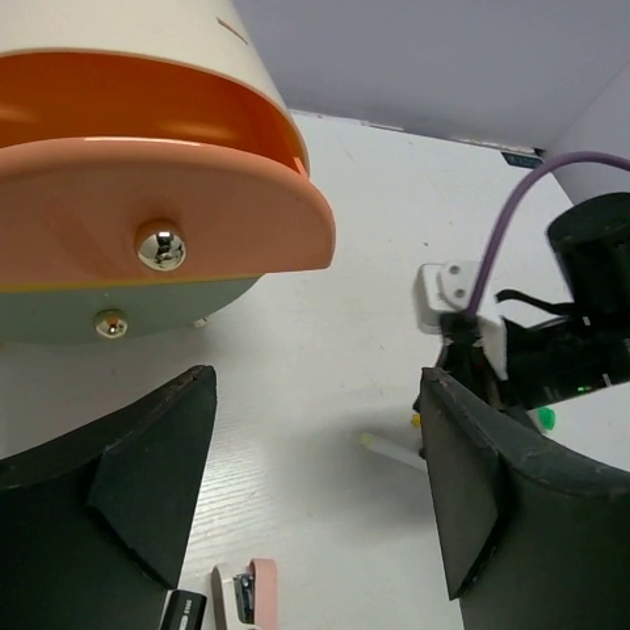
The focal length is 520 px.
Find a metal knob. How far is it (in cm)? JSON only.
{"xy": [162, 250], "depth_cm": 22.2}
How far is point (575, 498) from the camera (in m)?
0.052
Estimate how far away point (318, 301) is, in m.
0.530
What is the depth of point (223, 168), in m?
0.214
